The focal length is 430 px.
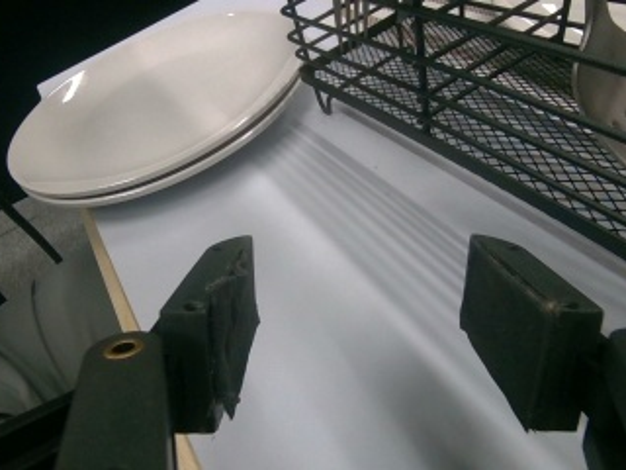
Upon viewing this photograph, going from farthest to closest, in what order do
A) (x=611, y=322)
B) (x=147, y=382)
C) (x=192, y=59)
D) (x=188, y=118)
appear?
1. (x=192, y=59)
2. (x=188, y=118)
3. (x=611, y=322)
4. (x=147, y=382)

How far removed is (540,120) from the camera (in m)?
0.189

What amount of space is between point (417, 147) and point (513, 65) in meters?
0.070

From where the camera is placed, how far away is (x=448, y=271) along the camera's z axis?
15.6 centimetres

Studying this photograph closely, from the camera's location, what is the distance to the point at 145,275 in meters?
0.199

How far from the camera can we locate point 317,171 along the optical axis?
0.213 meters

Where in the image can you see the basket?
[495, 89]

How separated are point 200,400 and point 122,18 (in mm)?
1179

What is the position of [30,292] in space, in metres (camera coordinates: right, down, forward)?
(-0.214, 0.044, 0.325)

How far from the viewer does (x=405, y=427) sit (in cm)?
12.6

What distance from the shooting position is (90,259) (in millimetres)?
322

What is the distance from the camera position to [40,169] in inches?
9.89

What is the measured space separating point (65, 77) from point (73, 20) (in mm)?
748

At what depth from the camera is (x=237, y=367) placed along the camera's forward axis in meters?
0.085

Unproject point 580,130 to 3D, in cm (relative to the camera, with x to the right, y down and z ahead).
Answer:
(11.5, -4.5, 17.9)

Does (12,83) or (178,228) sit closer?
(178,228)

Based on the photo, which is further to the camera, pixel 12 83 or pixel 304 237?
pixel 12 83

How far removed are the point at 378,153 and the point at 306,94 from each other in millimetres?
80
